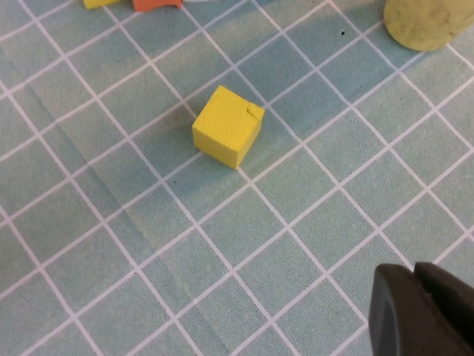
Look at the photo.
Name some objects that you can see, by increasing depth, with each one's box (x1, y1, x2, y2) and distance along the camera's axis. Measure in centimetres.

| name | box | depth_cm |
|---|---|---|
| yellow block | [192, 86, 264, 168] | 30.0 |
| yellow cylindrical object | [384, 0, 474, 51] | 33.3 |

